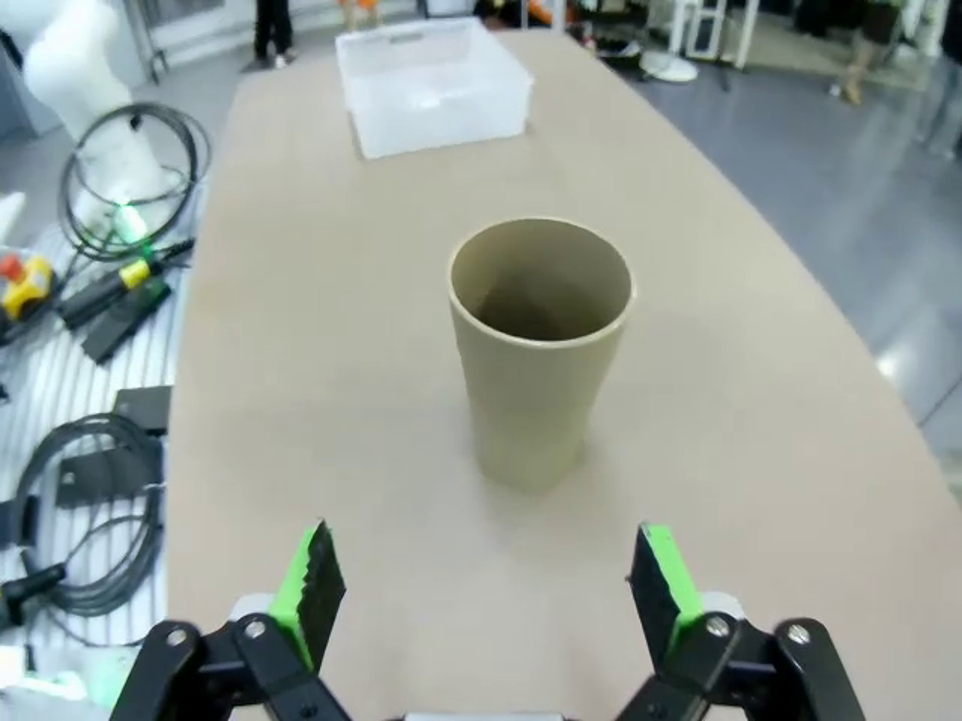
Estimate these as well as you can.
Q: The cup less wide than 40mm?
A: No.
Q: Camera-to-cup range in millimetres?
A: Roughly 297mm.
